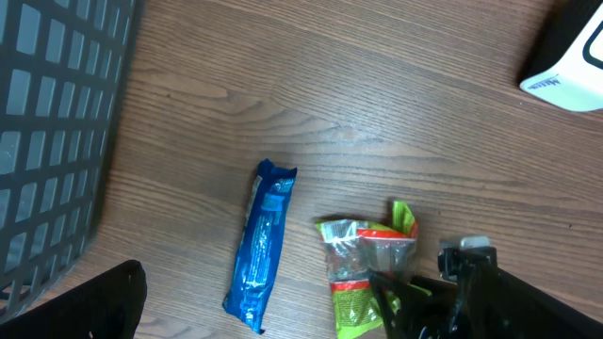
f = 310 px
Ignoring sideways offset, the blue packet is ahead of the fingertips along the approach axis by 18.2 centimeters.
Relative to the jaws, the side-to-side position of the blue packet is 4.6 centimeters left.
